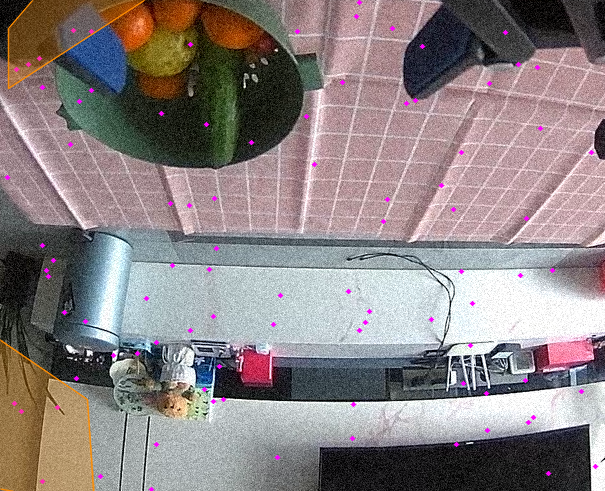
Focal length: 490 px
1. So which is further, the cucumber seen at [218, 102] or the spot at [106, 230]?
The spot at [106, 230]
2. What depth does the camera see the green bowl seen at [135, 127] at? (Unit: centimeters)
41.5cm
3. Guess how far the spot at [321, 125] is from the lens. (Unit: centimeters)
50.0cm
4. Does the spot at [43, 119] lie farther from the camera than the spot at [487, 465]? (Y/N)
N
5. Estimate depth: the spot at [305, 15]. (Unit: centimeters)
36.8cm
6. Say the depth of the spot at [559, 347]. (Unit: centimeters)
191.5cm
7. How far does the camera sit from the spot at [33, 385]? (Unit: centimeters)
187.1cm
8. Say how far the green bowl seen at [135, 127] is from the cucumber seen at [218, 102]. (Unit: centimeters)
9.6cm
